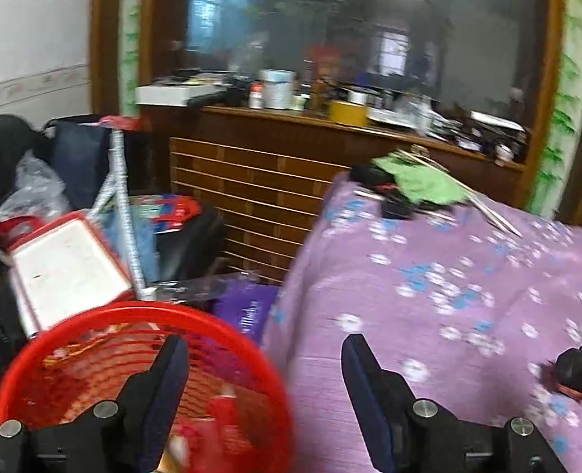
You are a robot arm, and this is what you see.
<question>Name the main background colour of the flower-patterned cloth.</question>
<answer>The cloth is mainly light purple.</answer>
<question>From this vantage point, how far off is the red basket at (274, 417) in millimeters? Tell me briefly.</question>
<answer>Roughly 206mm.</answer>
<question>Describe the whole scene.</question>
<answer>A cluttered indoor space has a patterned cloth spread over a surface on the right and a rounded container in the lower left. Behind them are a slatted wooden front and a ledge holding various small items. Dark gripper parts show along the bottom edge.</answer>
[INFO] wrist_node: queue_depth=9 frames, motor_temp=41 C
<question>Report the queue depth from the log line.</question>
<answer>9 frames</answer>
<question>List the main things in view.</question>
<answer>Basket, floral cloth, wooden slats, green cloth, mirror or window, gripper parts</answer>
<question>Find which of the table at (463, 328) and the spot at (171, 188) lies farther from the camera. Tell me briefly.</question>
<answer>The spot at (171, 188) is further.</answer>
